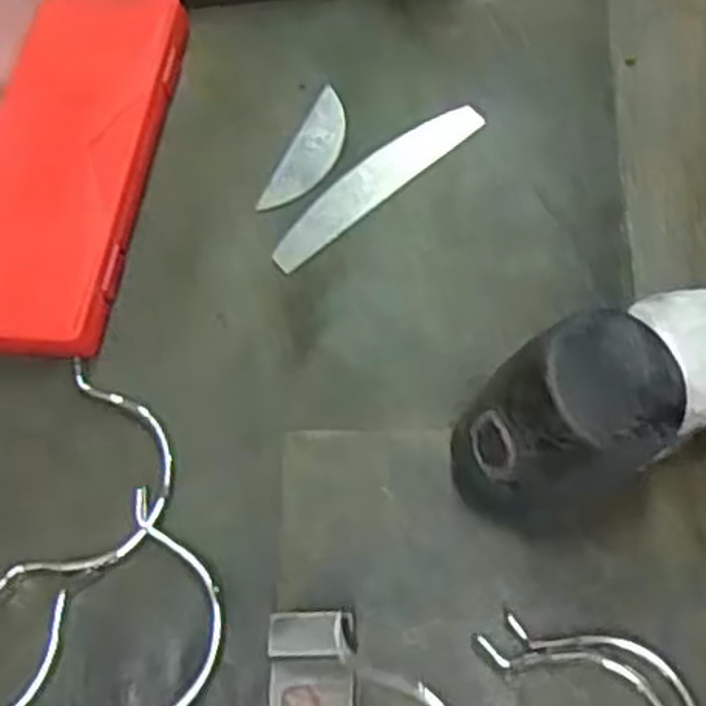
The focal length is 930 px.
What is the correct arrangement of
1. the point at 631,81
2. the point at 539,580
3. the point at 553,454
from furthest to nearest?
1. the point at 631,81
2. the point at 539,580
3. the point at 553,454

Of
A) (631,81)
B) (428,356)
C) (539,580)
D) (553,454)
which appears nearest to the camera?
(553,454)

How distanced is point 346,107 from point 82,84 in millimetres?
168

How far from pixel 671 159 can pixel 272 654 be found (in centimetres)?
36.2

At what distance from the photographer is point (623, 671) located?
431 mm

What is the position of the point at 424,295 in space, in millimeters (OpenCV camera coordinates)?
(41, -33, 530)

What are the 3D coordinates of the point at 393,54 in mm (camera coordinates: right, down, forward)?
(27, -201, 614)

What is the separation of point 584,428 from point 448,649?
147 millimetres

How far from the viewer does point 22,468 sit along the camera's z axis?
0.515 m

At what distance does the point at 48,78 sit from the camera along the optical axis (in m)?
0.594

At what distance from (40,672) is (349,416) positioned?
194 mm

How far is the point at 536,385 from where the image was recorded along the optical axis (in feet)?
1.237

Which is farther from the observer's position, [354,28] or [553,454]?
[354,28]

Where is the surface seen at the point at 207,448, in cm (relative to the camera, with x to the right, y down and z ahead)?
(-7.6, 5.0, 50.0)

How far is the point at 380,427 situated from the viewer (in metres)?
0.499

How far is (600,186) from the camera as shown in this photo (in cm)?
55.0

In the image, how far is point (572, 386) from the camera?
36.8 centimetres

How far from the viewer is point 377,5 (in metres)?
0.634

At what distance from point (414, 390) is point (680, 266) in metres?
0.168

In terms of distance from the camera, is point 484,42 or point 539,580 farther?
point 484,42

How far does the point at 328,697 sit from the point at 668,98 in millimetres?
406

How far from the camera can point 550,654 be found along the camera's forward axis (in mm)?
440

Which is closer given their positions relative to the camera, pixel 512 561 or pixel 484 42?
pixel 512 561
